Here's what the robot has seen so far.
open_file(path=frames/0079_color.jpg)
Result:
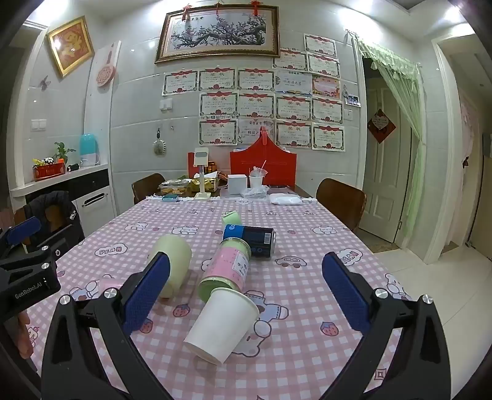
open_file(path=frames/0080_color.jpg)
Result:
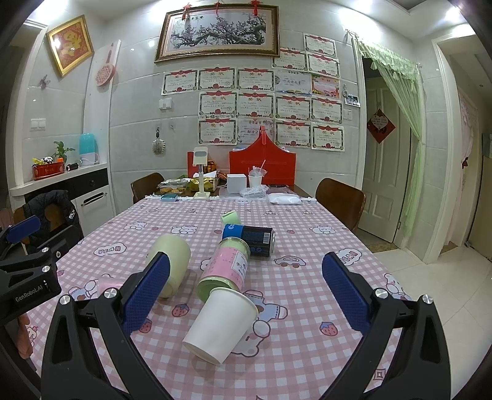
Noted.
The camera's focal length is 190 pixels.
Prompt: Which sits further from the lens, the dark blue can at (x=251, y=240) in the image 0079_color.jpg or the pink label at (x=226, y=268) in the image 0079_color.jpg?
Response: The dark blue can.

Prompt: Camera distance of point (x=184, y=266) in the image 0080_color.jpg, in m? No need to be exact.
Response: 0.31m.

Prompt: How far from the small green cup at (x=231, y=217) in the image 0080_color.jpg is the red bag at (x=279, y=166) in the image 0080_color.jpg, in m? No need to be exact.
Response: 0.72m.

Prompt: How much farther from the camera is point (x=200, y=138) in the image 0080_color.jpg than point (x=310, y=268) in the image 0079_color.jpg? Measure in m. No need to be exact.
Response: 0.92m.

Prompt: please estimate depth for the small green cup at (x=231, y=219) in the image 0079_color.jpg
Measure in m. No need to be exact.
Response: 0.52m.

